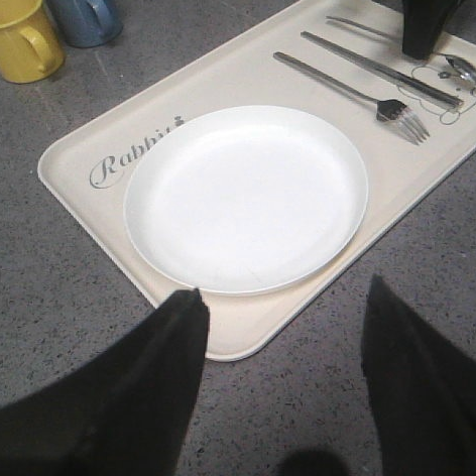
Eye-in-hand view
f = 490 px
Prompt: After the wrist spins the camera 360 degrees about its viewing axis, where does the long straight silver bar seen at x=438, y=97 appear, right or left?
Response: Right

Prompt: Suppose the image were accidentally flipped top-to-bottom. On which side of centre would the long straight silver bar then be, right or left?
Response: Right

